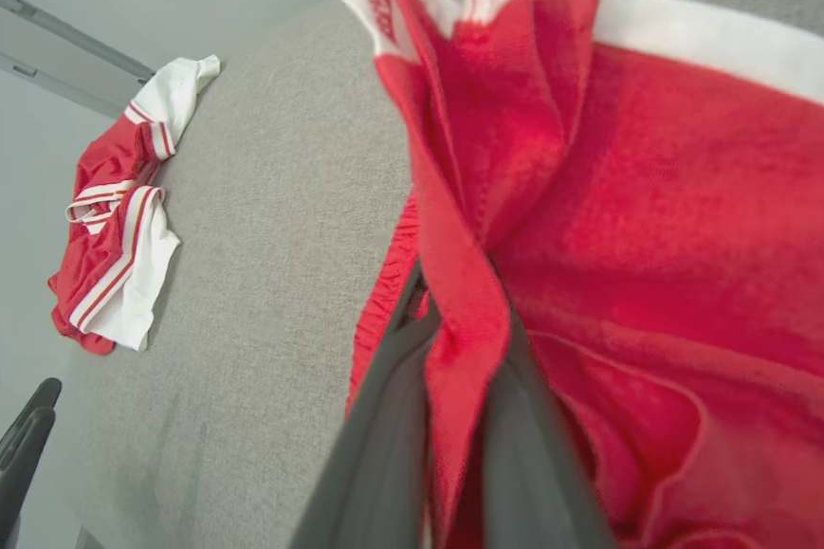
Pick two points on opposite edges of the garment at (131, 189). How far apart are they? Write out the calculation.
True size ≈ 31.8 cm
Opposite edges: (91, 351), (162, 68)
Size in the image = √((162 − 91)² + (351 − 68)²) = 292 px
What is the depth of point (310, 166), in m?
0.320
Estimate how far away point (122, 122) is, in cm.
49.4
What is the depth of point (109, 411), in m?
0.386
